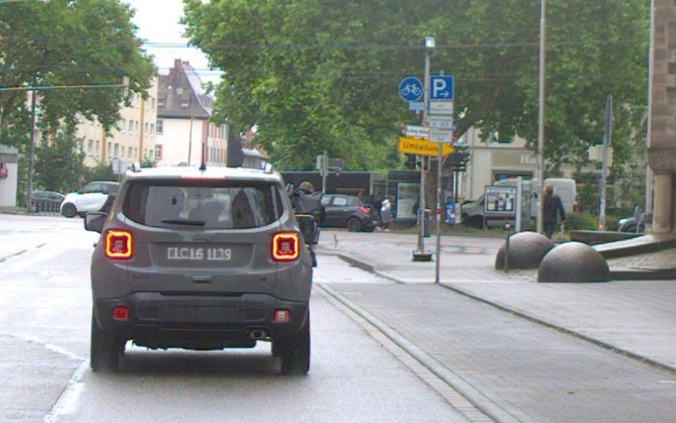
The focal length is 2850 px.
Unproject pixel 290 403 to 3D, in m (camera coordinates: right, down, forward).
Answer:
(-0.34, 1.35, 20.29)

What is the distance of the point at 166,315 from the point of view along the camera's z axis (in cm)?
2216

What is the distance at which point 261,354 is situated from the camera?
75.4 feet

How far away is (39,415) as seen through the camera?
18.8 meters

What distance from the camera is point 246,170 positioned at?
2280 centimetres

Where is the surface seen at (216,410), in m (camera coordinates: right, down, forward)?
(-0.82, 1.34, 19.29)

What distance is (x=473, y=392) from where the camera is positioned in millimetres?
21647

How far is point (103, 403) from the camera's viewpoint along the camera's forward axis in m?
19.9

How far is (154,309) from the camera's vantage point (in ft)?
72.7

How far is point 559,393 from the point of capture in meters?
21.8

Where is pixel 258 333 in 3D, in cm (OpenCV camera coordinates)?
(-62, 95, 2228)

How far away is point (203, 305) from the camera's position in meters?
22.1
